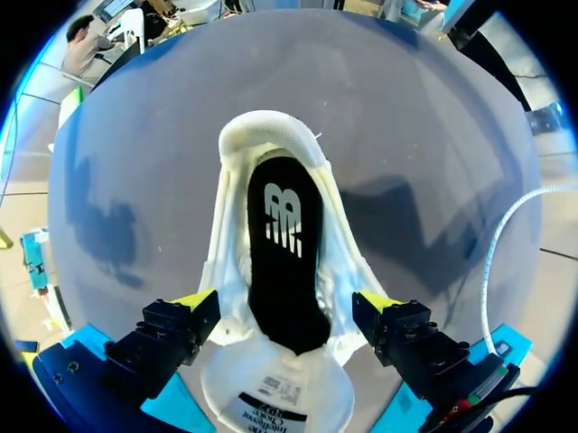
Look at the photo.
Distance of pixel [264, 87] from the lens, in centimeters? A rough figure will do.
18 centimeters.
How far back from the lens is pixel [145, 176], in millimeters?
200 millimeters.
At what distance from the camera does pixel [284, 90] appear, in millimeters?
182 millimeters.
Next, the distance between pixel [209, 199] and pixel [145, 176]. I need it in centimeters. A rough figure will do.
11 centimeters.
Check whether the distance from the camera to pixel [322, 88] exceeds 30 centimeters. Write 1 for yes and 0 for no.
0
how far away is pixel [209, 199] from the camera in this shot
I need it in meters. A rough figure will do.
0.20 meters.
